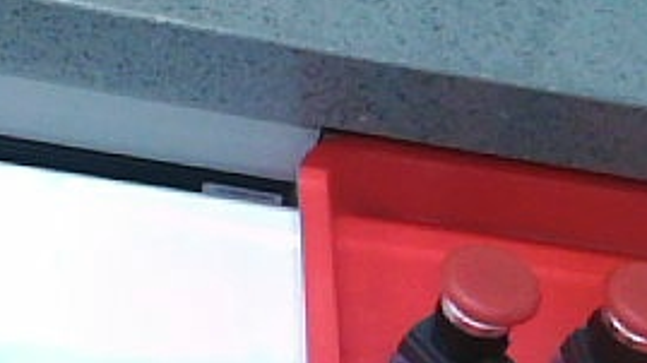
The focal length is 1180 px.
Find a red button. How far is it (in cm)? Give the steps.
Pixel: (489, 284)
Edge pixels: (443, 288), (537, 288)
Span in pixels = 537 - 443 = 94 px
Physical span ≈ 3.5 cm
Distance = focal length × physical span / span in pixels = 1180 × 3.5 / 94 = 43.9 cm
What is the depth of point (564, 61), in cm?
50.9
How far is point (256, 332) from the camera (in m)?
0.497
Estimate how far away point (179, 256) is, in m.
0.521
